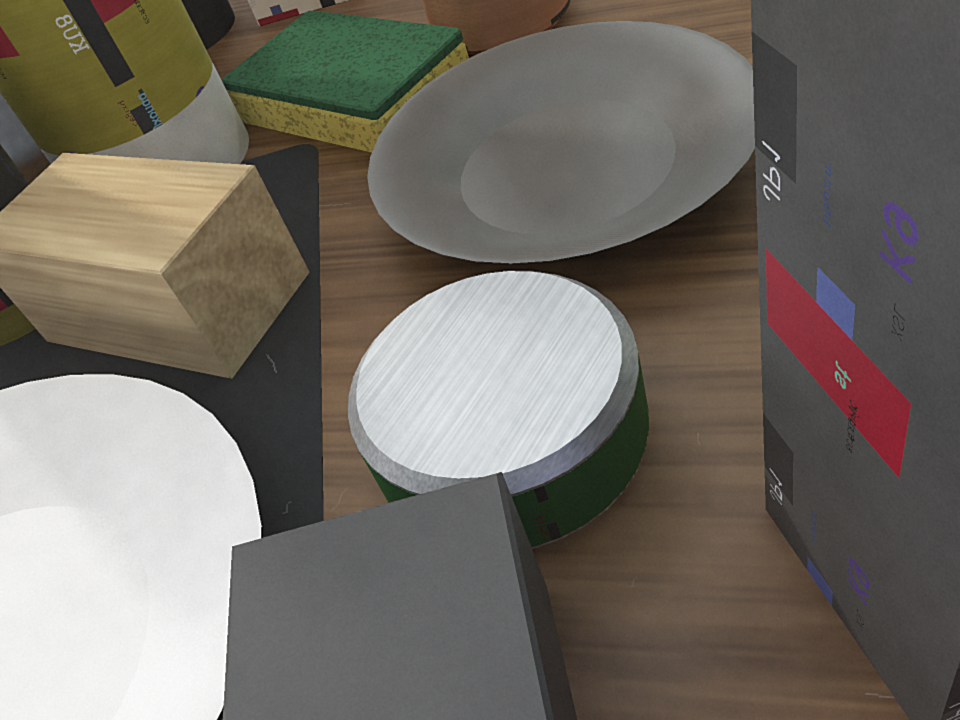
Input: From the camera, how far is point column 446, row 167? In centimeters, please. Just the number.
Output: 37.4
Input: Checking: how far is point column 427, row 305 from my camera right now? In centimeters, please. Just the number.
Output: 27.7
Input: please estimate depth for point column 423, row 202
In centimeters, please. Just the number.
Output: 35.3
Input: Of the block at pixel column 150, row 259 and the sponge at pixel column 340, row 75, which sits deeper in the scene?
Output: sponge
Input: If I'm looking through this camera, how far away is the plate at pixel column 565, row 142? In centimeters, please. Just the number.
Output: 37.1
Input: Estimate the real-world distance between the block at pixel column 150, row 259 and the sponge at pixel column 340, row 75. In centimeters, please. Just the number.
Output: 15.7
Input: For my depth test, please say which of the can at pixel column 506, row 398 and point column 0, row 578 is the farther object.
Output: point column 0, row 578
Input: whats closer to the camera point column 568, row 177 or point column 348, row 61
Output: point column 568, row 177
